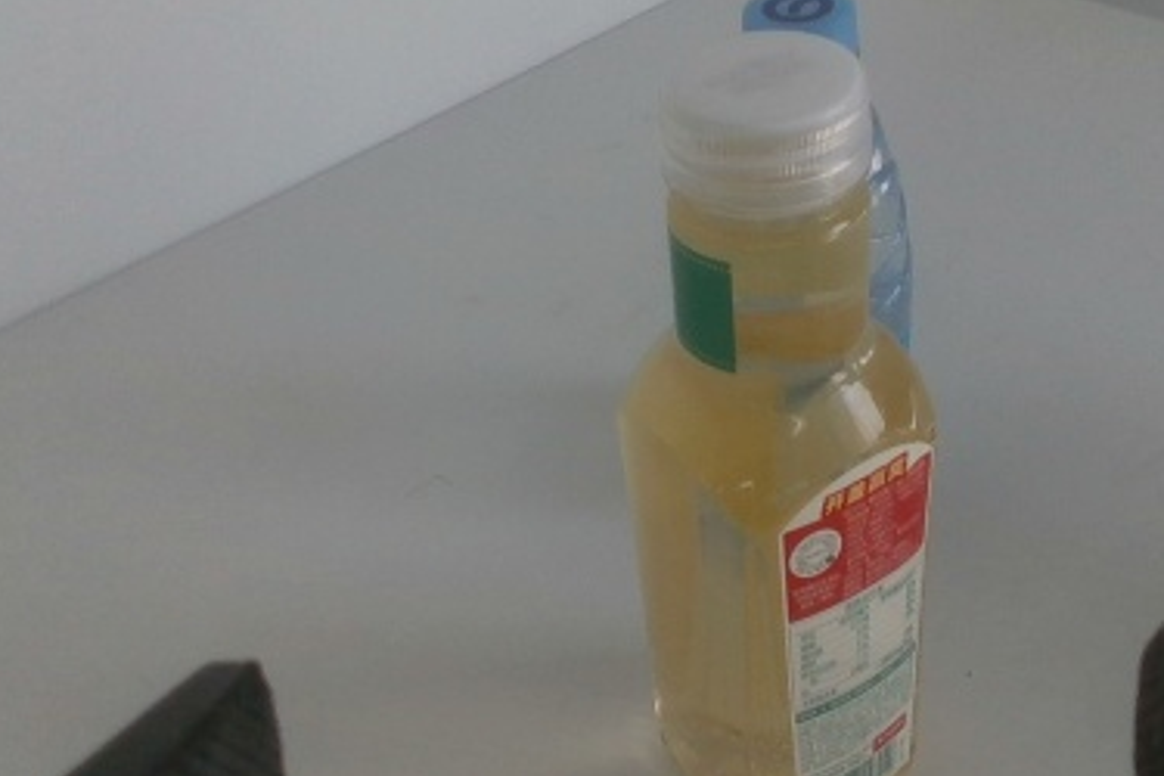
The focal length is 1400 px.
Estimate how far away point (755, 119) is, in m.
0.241
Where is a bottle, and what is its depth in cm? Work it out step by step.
Pixel: (777, 411)
Endpoints: (626, 458), (934, 418)
Apparent size = √((934 − 626)² + (458 − 418)²) = 311 px
True size ≈ 6.6 cm
Depth = focal length × true size ÷ apparent size = 1400 × 6.6 ÷ 311 = 29.7 cm
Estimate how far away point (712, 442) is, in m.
0.282
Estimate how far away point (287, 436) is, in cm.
52.0
